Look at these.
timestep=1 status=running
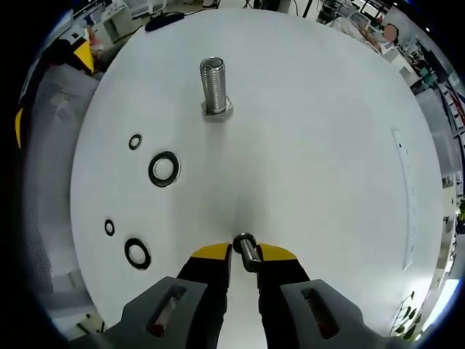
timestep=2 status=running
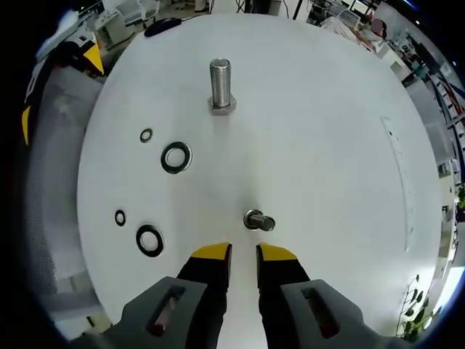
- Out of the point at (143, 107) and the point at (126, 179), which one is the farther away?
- the point at (143, 107)
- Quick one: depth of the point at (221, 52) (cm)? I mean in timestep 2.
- 19.7 centimetres
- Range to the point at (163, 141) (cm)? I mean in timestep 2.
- 15.6 centimetres
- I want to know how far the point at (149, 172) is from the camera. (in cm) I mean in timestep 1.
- 13.5 centimetres
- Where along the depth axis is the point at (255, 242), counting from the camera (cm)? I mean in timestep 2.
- 13.7 centimetres
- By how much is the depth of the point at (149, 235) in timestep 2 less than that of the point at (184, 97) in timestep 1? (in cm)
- 2.2 centimetres
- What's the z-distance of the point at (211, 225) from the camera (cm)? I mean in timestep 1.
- 12.8 centimetres
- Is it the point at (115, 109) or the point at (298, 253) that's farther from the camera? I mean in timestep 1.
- the point at (115, 109)
